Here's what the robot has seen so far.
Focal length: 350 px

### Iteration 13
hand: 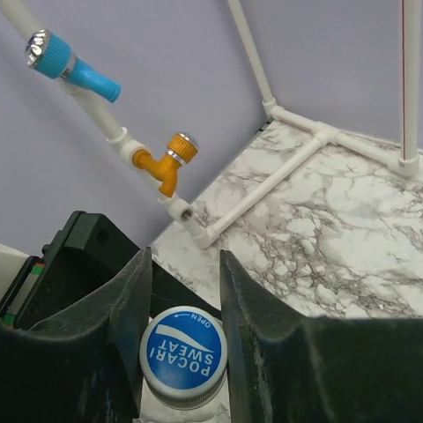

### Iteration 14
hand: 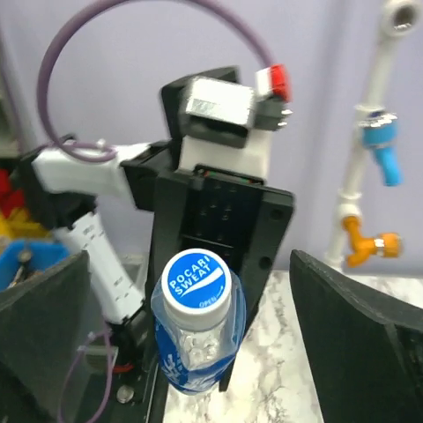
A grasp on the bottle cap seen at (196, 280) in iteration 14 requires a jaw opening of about 2.8 cm.
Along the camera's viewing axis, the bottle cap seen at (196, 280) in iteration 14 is 14.1 cm out.
